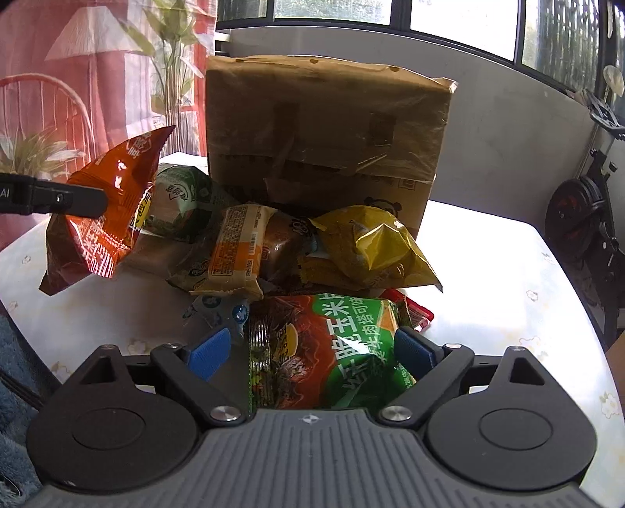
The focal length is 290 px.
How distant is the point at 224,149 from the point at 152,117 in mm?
483

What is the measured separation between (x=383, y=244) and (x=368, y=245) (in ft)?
0.076

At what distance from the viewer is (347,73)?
260mm

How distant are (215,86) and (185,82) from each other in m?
0.559

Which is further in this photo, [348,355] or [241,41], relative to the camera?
[241,41]

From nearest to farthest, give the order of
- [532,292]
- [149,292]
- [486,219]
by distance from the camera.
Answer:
[149,292] < [532,292] < [486,219]

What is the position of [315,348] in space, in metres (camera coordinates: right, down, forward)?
(0.002, 0.041, 0.130)

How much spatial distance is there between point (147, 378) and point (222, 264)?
15.7 cm

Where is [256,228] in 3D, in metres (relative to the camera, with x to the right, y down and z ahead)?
(-0.049, -0.027, 0.261)

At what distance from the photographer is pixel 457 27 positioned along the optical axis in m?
1.094

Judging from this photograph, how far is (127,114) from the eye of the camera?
21.71 inches

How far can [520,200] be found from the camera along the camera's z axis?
1.443 metres

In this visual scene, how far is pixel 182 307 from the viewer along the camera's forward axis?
0.865 feet

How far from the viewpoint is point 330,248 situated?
29.1 cm

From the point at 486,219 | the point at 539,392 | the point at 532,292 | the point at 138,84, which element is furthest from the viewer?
the point at 138,84

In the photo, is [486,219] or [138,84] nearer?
[486,219]

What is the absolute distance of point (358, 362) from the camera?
0.120m

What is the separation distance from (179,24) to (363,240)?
826 millimetres

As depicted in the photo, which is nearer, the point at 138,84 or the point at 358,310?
the point at 358,310

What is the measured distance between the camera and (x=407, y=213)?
34.2 centimetres

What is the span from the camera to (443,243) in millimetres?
397

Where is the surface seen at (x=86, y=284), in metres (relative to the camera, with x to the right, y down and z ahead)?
(-0.266, 0.031, 0.270)

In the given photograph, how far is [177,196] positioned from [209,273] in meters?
0.096
